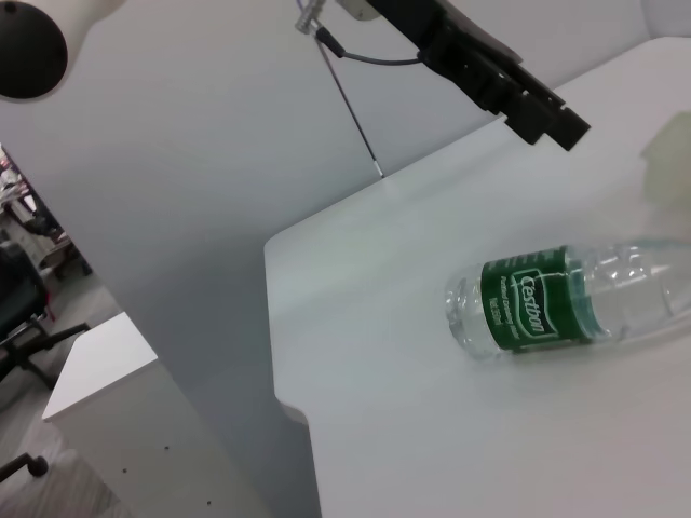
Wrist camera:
Operator: Give me the depth of the surface at 673,187.
Robot: 19.1 inches
Operator: Depth estimate for the bottle @ 561,302, please.
Robot: 15.5 inches
Operator: What is the distance between the camera and the surface at 267,479?
Robot: 42.1 inches
Operator: How far does the white cabinet @ 108,378 sit from the surface at 267,479?
Robot: 15.0 inches
Operator: From this vantage point, how far off is the surface at 590,499?
Robot: 12.5 inches
Operator: How far does the white cabinet @ 108,378 lie from the point of view of this shot?
Robot: 48.5 inches
Operator: The surface at 187,267 or the surface at 38,422, which one's closer?
Robot: the surface at 187,267
